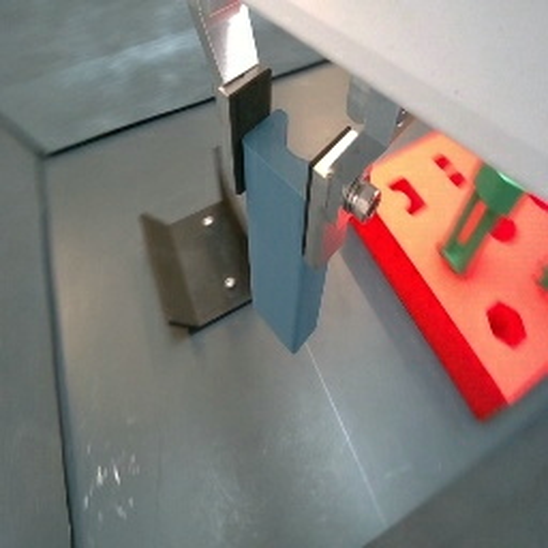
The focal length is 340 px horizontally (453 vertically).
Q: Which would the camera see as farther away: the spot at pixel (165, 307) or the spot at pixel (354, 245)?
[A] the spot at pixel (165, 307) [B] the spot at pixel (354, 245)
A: [B] the spot at pixel (354, 245)
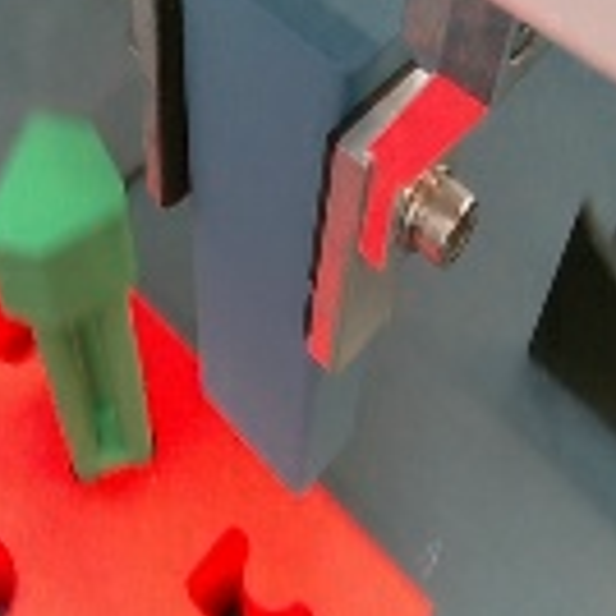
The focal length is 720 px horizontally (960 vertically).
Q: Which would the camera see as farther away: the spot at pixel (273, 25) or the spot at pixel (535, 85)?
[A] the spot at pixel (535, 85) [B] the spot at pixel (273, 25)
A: [A] the spot at pixel (535, 85)
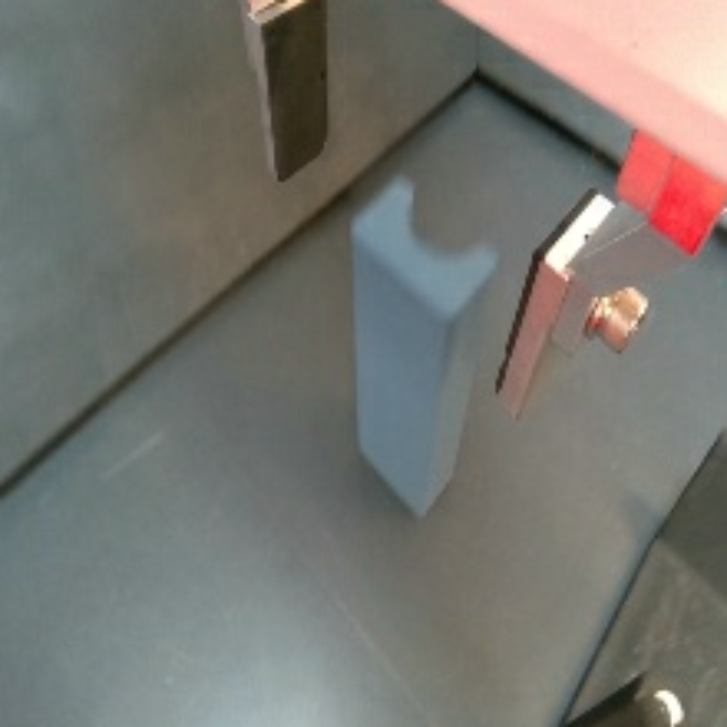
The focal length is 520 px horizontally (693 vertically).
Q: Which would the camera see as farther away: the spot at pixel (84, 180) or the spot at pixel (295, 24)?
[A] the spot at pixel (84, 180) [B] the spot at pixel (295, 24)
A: [A] the spot at pixel (84, 180)
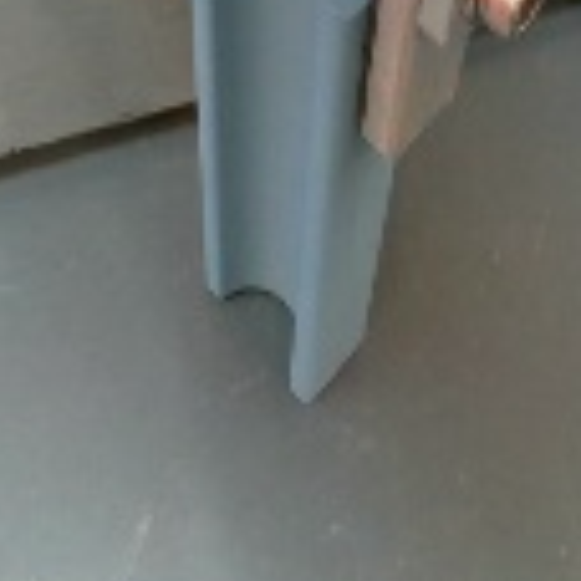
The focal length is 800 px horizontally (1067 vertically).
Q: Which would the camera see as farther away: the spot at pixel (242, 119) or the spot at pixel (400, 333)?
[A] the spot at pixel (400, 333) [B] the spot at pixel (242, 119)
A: [A] the spot at pixel (400, 333)
